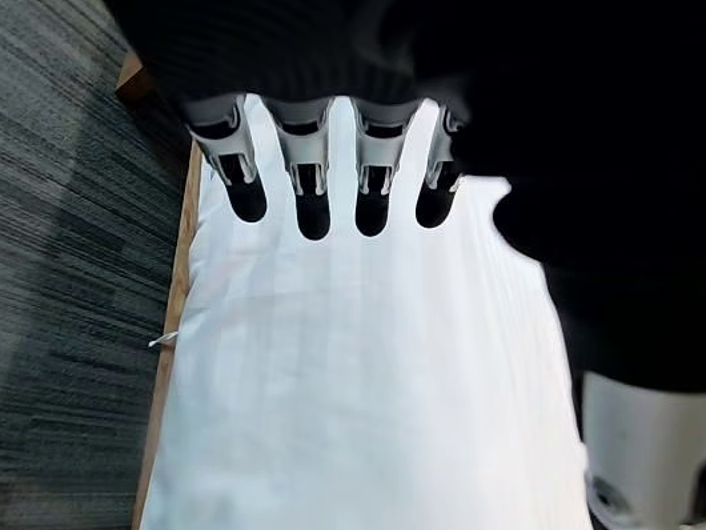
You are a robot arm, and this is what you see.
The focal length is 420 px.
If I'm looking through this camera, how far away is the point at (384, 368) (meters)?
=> Somewhere near 0.333 meters.
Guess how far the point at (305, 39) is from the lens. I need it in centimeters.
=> Depth: 6.5 centimeters.
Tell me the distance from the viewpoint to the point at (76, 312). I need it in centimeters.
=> The camera is 69.2 centimeters from the point at (76, 312).
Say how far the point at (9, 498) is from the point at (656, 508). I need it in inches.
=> Best guess: 31.9 inches.
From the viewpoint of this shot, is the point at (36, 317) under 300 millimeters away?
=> nope
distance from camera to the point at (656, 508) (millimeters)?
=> Looks like 64 millimeters.
